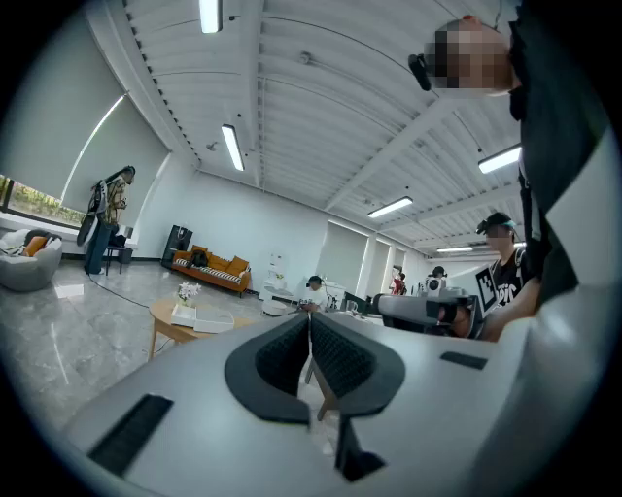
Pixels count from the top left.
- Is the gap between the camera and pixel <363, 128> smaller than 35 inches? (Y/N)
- N.
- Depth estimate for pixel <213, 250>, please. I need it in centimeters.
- The camera is 341.9 centimeters from pixel <213, 250>.
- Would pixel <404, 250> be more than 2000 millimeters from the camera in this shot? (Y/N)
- Y.
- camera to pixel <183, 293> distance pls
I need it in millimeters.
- 872 millimeters from the camera.
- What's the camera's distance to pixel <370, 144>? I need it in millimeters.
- Somewhere near 1809 millimeters.
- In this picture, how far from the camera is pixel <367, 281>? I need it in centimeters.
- It's roughly 444.4 centimeters from the lens.
